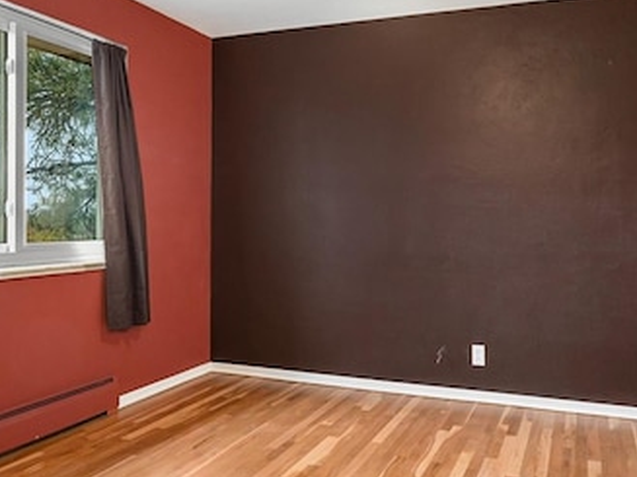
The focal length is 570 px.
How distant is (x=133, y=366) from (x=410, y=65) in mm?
2783

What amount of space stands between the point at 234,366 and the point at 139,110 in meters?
2.09

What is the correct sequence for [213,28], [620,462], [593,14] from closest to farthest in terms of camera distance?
[620,462]
[593,14]
[213,28]

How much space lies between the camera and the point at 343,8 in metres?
3.82

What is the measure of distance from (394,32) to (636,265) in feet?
7.39

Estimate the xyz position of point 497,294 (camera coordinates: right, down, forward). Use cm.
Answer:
(121, 37, 370)

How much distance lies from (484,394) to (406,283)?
0.91 m

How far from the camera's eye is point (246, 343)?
4.57 m

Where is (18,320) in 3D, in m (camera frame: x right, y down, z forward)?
(-1.56, 0.42, 3.18)

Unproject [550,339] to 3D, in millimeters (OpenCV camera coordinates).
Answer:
(1511, 652, 3558)

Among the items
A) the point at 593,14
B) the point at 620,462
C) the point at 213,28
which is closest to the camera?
the point at 620,462

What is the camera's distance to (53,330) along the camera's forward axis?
3.37 metres

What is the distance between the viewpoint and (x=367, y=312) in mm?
4116

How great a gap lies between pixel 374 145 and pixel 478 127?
750mm

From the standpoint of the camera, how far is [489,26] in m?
3.66

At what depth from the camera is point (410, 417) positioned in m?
3.52

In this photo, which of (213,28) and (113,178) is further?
(213,28)

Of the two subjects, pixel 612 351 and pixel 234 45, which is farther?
pixel 234 45

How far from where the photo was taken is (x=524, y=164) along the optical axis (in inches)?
141

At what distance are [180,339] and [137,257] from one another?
854 millimetres

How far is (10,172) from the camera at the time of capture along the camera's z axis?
3210 millimetres

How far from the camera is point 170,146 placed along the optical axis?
422cm

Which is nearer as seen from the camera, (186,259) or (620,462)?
(620,462)
